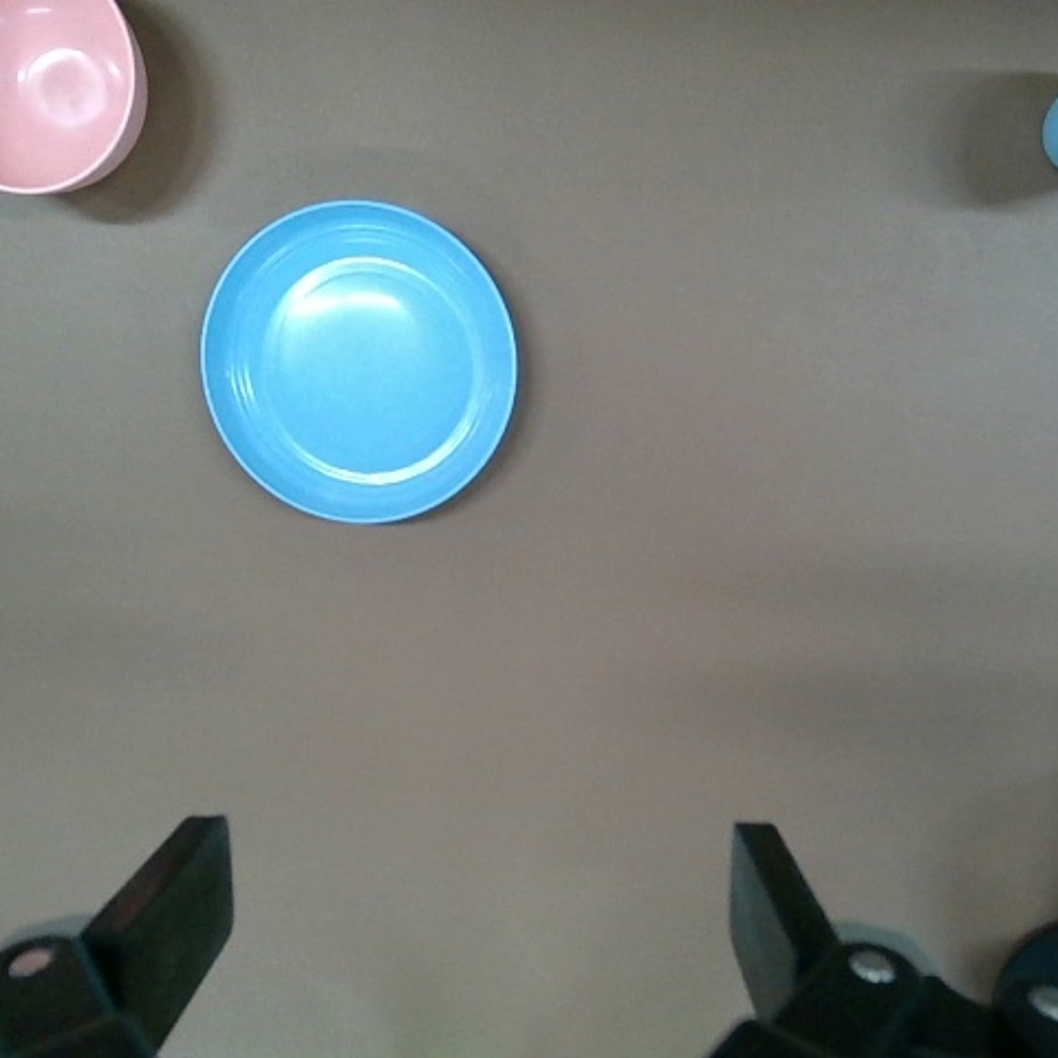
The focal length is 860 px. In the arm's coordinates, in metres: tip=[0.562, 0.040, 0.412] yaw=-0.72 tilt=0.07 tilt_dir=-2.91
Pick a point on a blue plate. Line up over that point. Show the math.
Blue plate: pixel (358, 360)
Spot straight below the gripper: (546, 518)
Gap right in the image ~ -0.120 m
Gap up in the image ~ 0.105 m
Image right, in the arm's axes = (cos(yaw), sin(yaw)) = (cos(-0.72), sin(-0.72)) = (0.752, -0.659)
Image up, in the arm's axes = (-sin(yaw), cos(yaw)) = (0.659, 0.752)
Move = gap right * image right + gap up * image up = -0.120 * (0.752, -0.659) + 0.105 * (0.659, 0.752) = (-0.021, 0.158) m
Target = tip + move = (0.562, 0.040) + (-0.021, 0.158) = (0.541, 0.198) m
Length of the move = sqrt((-0.021)**2 + 0.158**2) = 0.159 m
Lined up before the move (within 0.02 m)? 0.159 >= 0.02, so no
